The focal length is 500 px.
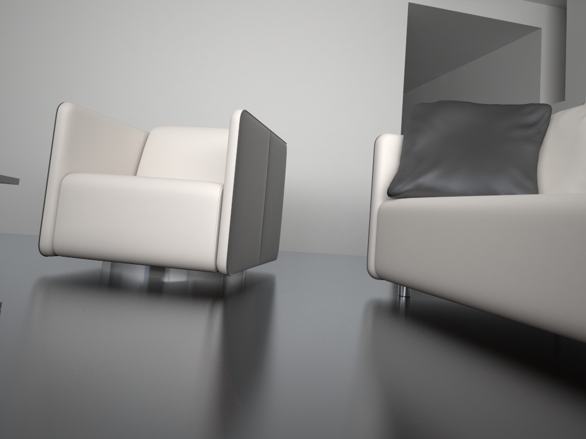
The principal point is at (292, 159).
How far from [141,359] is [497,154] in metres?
1.46

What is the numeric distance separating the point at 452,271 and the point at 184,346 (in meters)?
0.85

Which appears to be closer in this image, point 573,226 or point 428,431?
point 428,431

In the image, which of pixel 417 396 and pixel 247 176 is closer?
pixel 417 396

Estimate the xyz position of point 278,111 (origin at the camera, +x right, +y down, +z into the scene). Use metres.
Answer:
(-0.11, -0.39, 4.12)

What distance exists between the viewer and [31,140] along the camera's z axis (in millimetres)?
3651

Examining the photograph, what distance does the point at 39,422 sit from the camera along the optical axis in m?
0.62

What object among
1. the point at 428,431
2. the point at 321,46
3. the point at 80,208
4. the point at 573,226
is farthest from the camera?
the point at 321,46

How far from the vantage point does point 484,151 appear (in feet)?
6.22

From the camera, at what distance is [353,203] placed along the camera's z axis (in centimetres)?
421

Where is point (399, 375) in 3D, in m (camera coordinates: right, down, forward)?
(0.20, 0.40, 0.94)

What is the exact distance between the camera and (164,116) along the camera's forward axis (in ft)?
12.8

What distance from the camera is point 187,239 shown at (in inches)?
71.0

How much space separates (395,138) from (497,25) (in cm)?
337

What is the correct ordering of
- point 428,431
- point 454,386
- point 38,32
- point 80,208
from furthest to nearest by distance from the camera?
point 38,32 > point 80,208 > point 454,386 > point 428,431

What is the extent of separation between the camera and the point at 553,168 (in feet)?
5.89

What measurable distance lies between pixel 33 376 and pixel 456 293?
1.13 metres

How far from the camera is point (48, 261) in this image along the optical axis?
2176mm

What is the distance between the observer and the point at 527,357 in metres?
1.15

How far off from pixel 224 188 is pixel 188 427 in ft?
3.95

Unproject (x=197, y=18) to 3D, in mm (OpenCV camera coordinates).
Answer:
(-767, -1125, 4030)

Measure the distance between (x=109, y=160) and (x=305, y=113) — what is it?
2.16m
